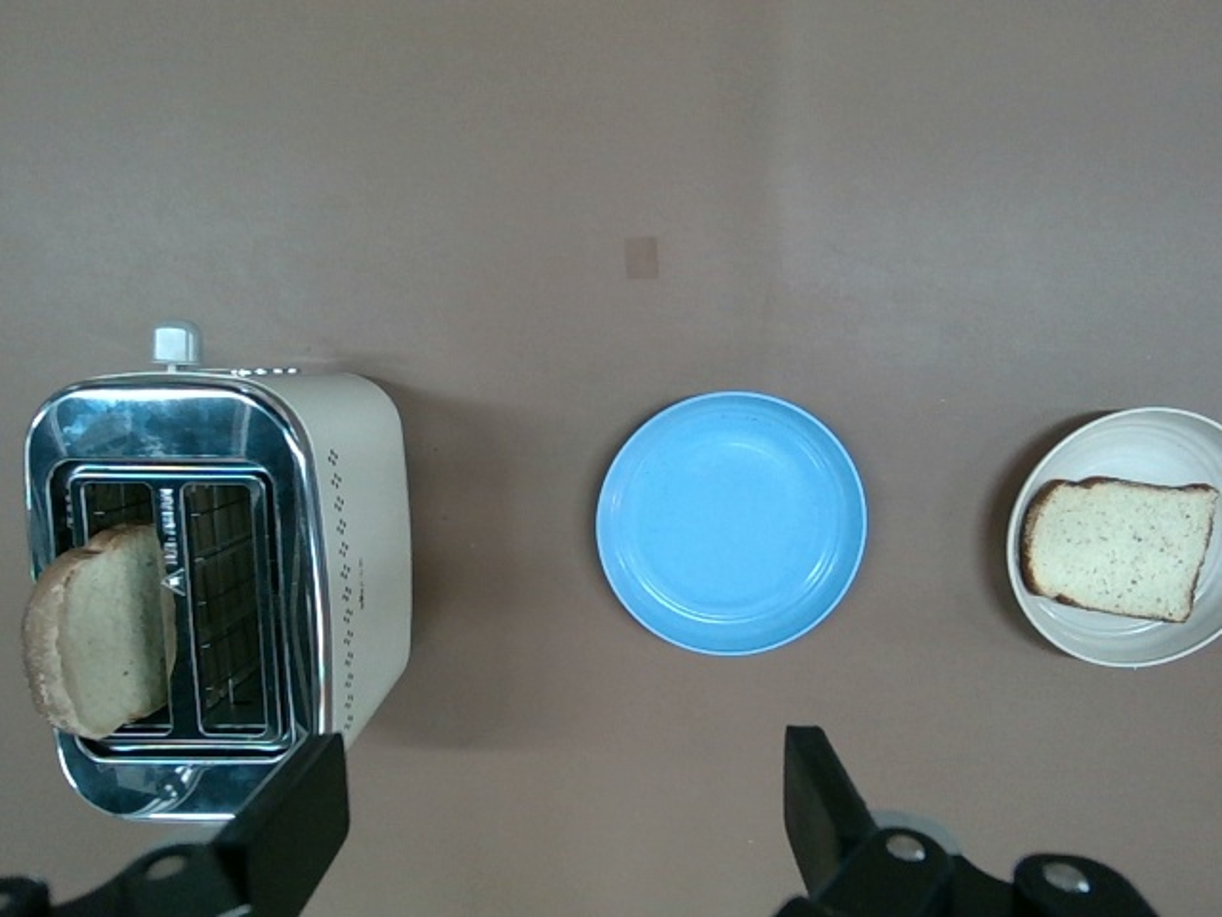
Query: is the slice left or right of the blue plate @ (732, 501) in this picture?
Result: right
Query: Is the blue plate @ (732, 501) sitting left or right of the toaster in the photo?
Result: right
Query: For grasp planning: is the width of the blue plate @ (732, 501) less than 30 centimeters? (yes/no)
Result: yes
Query: How does the toaster compare with the blue plate @ (732, 501) in distance from the camera? Answer farther or closer.
Result: closer
